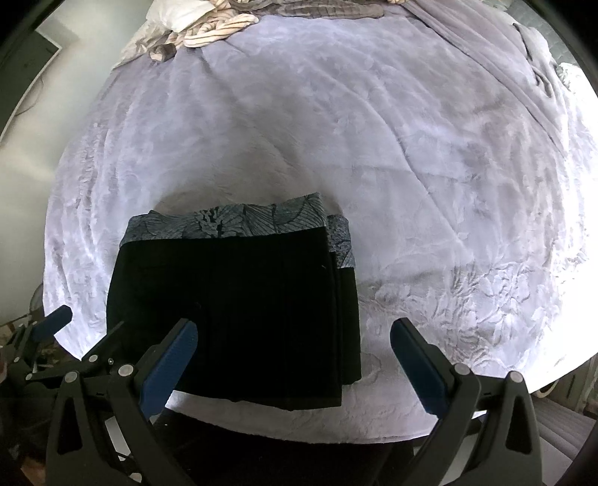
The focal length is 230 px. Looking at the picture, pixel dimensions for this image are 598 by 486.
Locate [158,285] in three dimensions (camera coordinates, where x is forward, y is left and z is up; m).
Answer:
(0.195, 0.131, -0.031)

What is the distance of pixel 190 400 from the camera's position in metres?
0.226

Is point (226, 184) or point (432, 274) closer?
point (432, 274)

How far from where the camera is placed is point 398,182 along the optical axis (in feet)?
0.790

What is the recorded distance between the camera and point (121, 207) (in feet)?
0.954

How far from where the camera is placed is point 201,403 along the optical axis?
224 mm

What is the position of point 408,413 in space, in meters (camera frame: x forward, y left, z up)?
(0.187, -0.130, -0.179)

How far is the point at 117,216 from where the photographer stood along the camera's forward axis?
0.289 m

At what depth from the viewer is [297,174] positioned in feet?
0.846

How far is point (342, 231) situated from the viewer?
0.210 m

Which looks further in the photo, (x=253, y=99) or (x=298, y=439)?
(x=253, y=99)

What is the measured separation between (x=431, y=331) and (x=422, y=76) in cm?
41.6

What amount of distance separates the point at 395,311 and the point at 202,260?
198 mm

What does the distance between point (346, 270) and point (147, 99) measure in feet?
1.698

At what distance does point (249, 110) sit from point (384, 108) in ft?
0.643

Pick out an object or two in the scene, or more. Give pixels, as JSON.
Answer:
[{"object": "white pillow", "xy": [175, 15]}]

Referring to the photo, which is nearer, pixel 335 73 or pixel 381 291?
pixel 381 291

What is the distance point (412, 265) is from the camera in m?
0.223
